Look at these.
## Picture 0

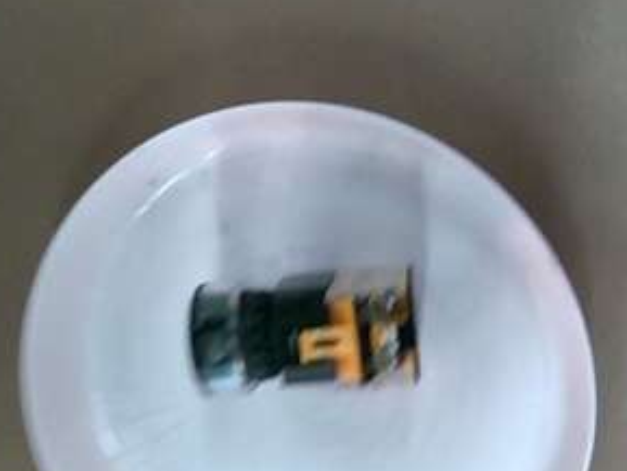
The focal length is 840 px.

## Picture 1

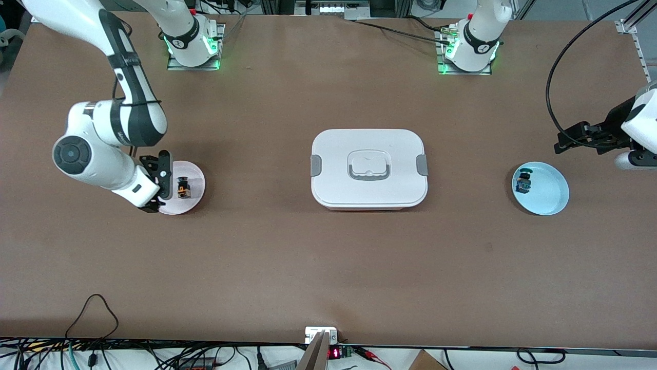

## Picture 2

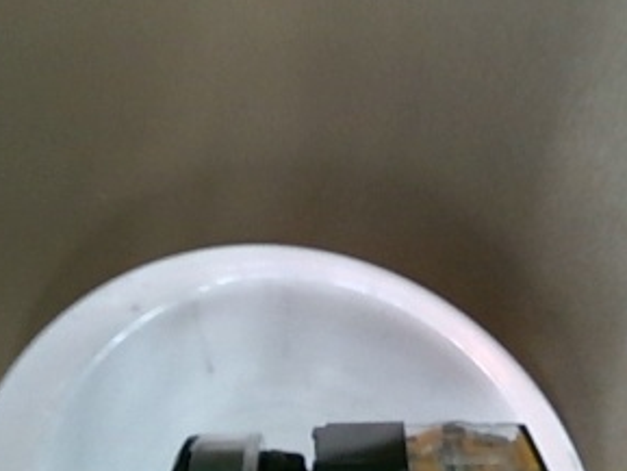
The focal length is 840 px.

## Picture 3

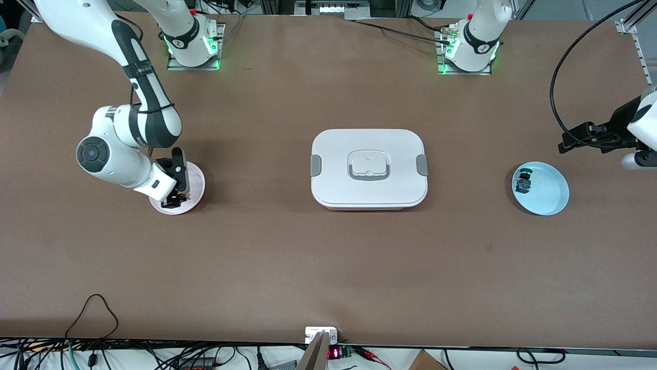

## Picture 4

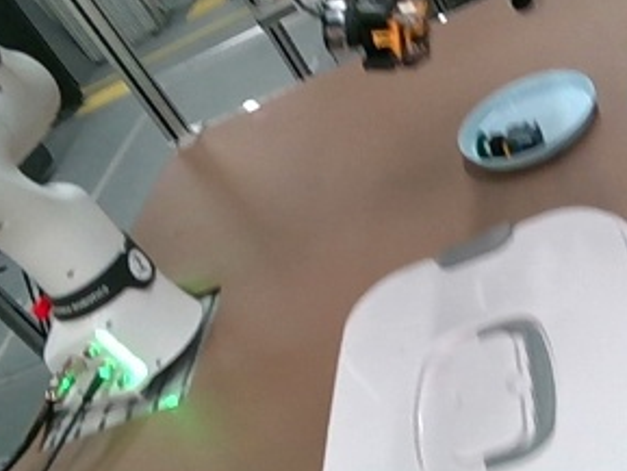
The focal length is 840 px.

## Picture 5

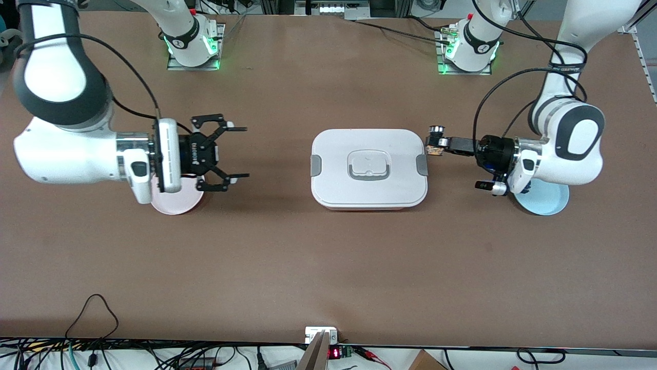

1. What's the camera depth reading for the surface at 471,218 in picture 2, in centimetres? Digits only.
23.6
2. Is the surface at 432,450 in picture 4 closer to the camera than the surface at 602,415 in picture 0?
No
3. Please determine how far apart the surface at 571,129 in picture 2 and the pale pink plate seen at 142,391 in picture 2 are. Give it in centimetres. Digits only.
14.7
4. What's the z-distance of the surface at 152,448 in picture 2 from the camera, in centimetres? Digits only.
25.9
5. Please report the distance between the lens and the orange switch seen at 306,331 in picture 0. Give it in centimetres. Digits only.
24.3
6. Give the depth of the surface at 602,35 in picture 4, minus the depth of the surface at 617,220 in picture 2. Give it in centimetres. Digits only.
91.1
